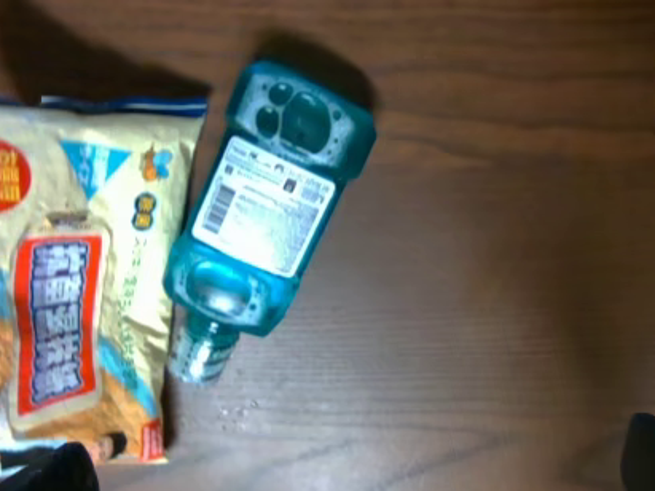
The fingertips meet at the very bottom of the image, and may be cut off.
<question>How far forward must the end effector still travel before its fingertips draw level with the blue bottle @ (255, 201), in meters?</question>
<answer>Roughly 0.186 m.</answer>
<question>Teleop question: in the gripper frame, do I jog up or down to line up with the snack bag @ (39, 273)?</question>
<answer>Down.</answer>
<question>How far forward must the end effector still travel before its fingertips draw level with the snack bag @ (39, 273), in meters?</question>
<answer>Roughly 0.141 m.</answer>
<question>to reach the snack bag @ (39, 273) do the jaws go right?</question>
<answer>No.</answer>
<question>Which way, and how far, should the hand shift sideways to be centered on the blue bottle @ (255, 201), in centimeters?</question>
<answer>Left by 4.6 cm.</answer>
